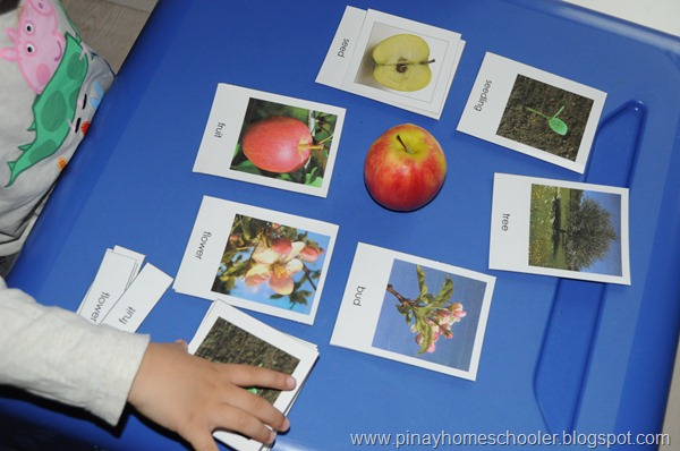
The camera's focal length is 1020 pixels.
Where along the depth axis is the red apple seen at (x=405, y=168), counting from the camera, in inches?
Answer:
Depth: 32.5 in.
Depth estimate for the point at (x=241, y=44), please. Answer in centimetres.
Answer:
92.5 cm.
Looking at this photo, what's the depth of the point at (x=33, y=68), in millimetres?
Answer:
The point at (x=33, y=68) sits about 847 mm away.
